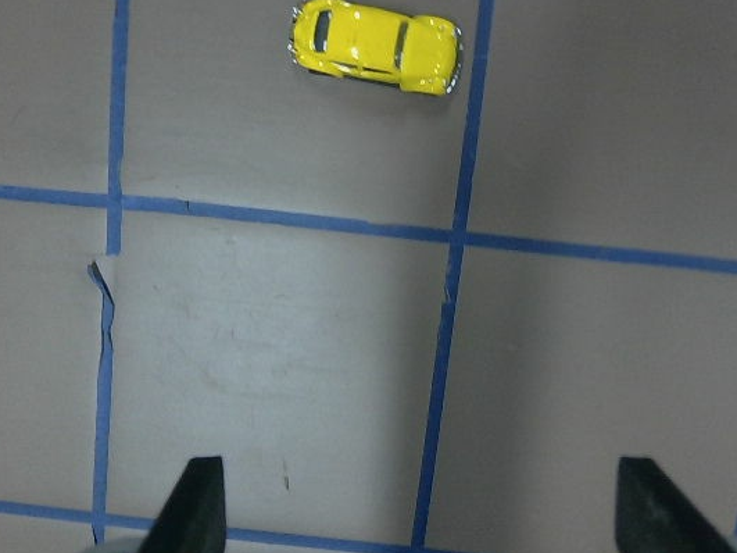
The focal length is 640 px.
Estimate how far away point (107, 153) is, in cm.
43.2
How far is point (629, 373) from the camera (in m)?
0.454
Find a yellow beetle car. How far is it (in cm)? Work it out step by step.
Pixel: (342, 38)
Opposite edges: (292, 29), (460, 61)
Apparent span = sqrt((460 - 292)^2 + (61 - 29)^2) = 171 px
Actual span: about 10.8 cm
Depth = focal length * actual span / apparent span = 640 * 10.8 / 171 = 40.4 cm
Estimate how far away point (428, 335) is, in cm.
44.9
